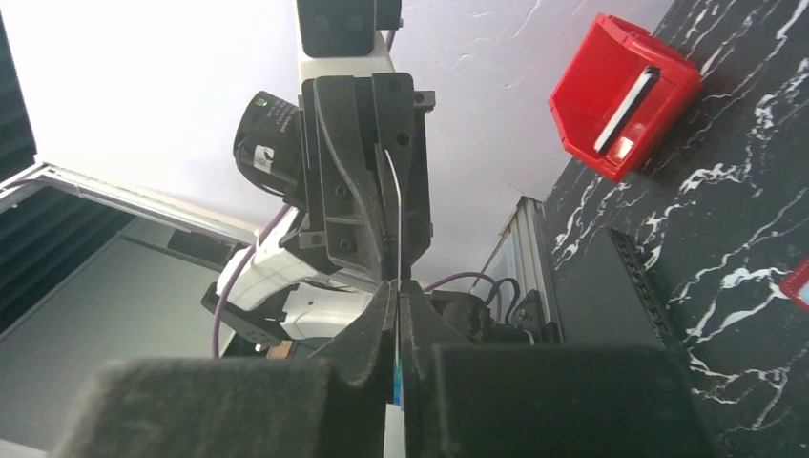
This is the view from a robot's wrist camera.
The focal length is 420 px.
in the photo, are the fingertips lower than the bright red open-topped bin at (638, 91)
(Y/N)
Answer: Y
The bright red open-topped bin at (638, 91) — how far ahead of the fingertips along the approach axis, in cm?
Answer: 27.0
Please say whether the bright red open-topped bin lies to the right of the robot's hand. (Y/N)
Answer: Y
